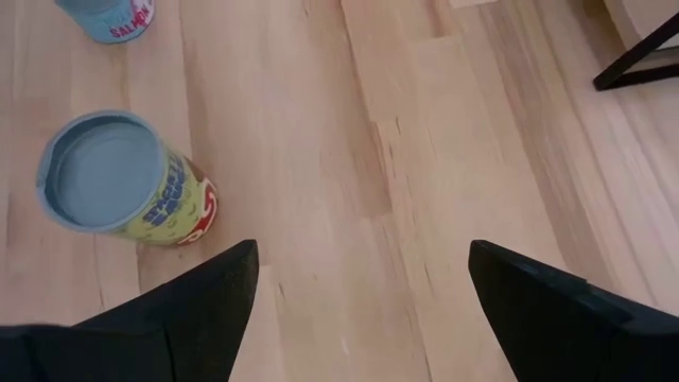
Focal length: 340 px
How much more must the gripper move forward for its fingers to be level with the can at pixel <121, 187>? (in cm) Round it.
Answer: 7
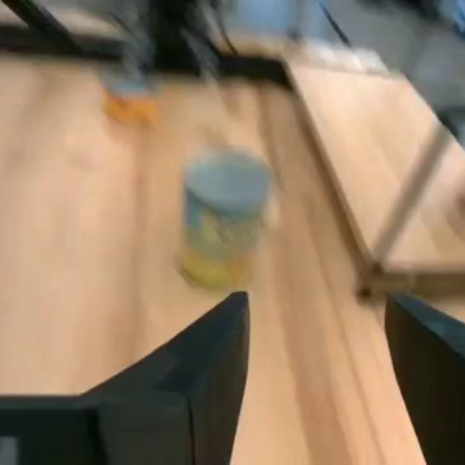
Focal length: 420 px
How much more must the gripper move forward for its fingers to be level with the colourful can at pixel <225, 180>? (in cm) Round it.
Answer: 20
